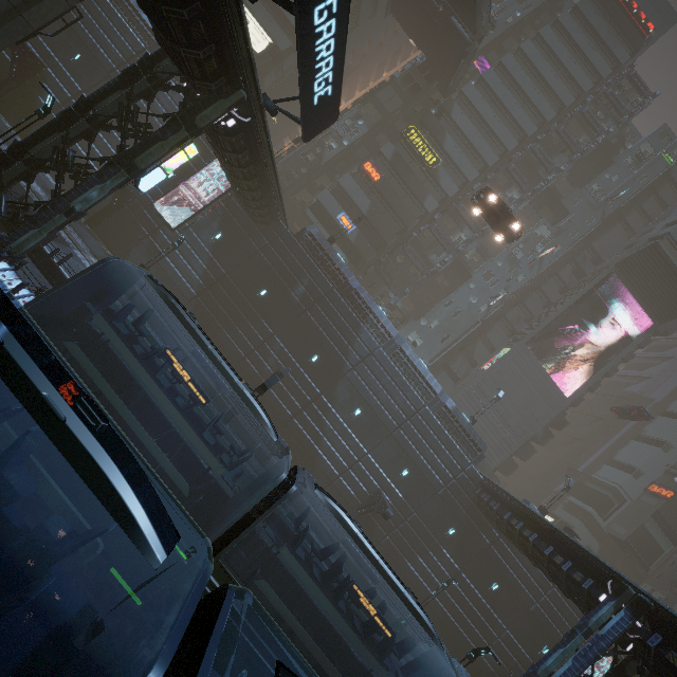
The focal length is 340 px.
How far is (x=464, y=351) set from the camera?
4266cm

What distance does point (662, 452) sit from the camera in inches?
1941

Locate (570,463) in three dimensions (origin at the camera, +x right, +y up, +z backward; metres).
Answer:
(39.72, -21.44, -57.91)

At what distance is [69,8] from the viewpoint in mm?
16281

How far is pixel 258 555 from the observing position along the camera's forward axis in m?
10.7

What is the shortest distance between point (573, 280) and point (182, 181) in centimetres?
4596

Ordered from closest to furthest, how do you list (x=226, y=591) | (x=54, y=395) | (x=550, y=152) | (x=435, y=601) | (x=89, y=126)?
(x=54, y=395)
(x=226, y=591)
(x=89, y=126)
(x=435, y=601)
(x=550, y=152)

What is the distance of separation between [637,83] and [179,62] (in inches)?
2193

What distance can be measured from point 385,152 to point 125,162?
3125 cm

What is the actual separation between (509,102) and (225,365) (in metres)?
46.3

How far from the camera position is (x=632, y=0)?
4016cm

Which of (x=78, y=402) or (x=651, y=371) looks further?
(x=651, y=371)

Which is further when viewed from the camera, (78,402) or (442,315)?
(442,315)

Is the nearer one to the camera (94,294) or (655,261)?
(94,294)

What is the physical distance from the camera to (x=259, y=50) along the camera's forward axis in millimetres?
38906

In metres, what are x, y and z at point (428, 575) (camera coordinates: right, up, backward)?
(7.14, -18.76, -26.73)

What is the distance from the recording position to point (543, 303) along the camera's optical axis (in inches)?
1718

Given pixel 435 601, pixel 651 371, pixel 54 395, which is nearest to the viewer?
pixel 54 395

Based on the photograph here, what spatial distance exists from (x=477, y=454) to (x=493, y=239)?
87.5 feet

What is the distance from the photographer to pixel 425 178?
38.3 metres

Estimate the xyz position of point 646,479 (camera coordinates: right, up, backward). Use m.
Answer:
(44.61, -20.43, -48.97)

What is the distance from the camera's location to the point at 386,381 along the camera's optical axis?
88.9ft

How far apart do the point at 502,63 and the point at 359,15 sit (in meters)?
19.1
